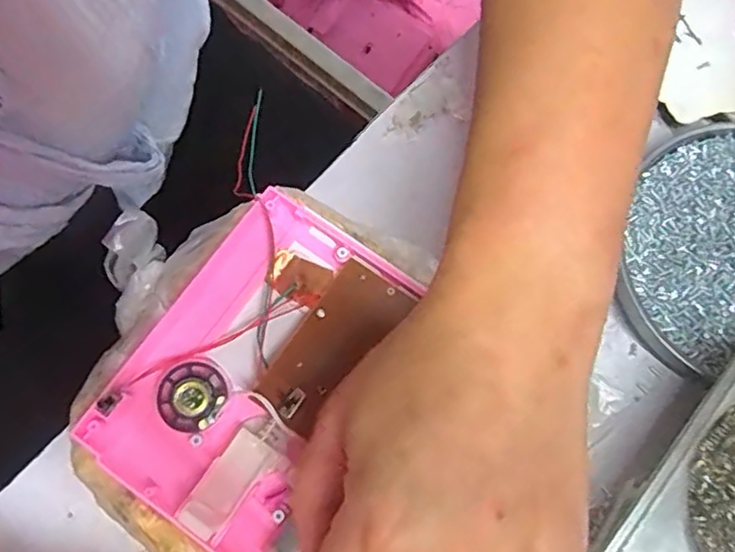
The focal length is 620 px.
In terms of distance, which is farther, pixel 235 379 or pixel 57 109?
pixel 235 379

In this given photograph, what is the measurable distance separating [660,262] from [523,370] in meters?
0.166

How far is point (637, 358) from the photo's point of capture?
0.305 meters

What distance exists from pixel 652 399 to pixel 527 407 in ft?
0.493

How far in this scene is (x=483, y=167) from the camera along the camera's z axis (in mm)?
198

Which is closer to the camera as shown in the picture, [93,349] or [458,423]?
[458,423]

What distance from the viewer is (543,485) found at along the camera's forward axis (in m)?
0.180

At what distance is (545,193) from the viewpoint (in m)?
0.188

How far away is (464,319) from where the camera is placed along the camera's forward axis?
0.188m

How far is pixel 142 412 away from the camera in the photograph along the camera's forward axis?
260 mm

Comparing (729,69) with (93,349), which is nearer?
(729,69)

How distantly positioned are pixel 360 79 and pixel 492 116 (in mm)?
462

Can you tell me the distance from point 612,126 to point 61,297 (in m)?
0.349

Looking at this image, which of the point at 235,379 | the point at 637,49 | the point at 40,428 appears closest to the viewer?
the point at 637,49

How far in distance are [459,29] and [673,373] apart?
22.20 inches

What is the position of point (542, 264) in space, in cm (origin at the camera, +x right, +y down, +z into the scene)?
(5.4, -0.4, 18.9)

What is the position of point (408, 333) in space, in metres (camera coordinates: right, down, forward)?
(0.013, 0.018, 0.193)

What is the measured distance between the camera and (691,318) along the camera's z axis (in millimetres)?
298

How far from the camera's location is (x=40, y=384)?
40.0 cm

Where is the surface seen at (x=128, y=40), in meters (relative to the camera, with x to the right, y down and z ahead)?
(-0.096, -0.095, 0.248)

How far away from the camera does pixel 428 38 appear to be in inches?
28.11

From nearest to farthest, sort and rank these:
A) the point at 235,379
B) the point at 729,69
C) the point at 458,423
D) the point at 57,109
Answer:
the point at 458,423
the point at 57,109
the point at 235,379
the point at 729,69

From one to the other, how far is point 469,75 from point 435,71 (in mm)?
20
